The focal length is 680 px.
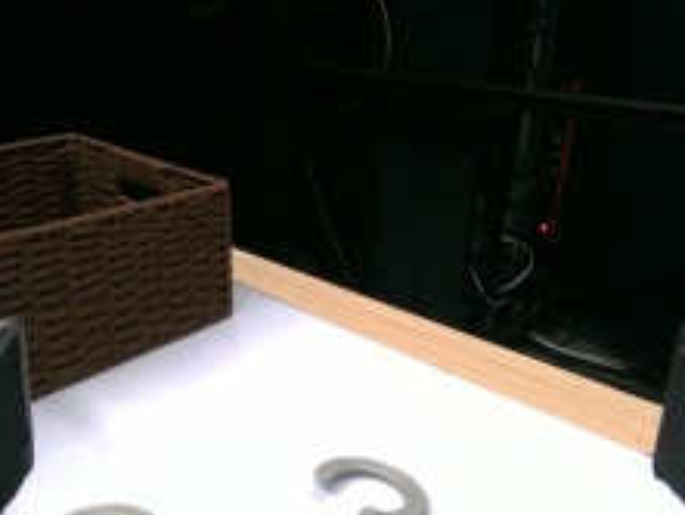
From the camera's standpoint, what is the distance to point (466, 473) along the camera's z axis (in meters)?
0.407

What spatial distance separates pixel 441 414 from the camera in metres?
0.462

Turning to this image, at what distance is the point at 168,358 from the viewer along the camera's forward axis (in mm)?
520

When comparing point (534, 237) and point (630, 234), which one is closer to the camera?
point (630, 234)

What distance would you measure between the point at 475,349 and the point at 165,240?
276 mm

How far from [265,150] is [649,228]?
0.823m

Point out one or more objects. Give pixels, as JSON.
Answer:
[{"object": "hanger hooks", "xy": [407, 507]}]

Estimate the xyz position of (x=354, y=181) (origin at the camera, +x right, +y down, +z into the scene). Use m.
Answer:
(0.025, -0.180, 1.642)

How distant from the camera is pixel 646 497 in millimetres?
392

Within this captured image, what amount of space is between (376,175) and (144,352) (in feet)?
3.808

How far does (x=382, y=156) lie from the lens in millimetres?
1603

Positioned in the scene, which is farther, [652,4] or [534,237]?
[534,237]

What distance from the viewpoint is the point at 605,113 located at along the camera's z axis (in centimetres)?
108.8

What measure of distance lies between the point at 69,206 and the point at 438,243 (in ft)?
3.350

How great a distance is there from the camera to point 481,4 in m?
1.350

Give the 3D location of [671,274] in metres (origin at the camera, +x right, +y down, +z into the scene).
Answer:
(0.679, 0.038, 1.475)

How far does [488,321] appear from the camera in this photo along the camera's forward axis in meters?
1.801

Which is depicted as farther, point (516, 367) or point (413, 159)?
point (413, 159)
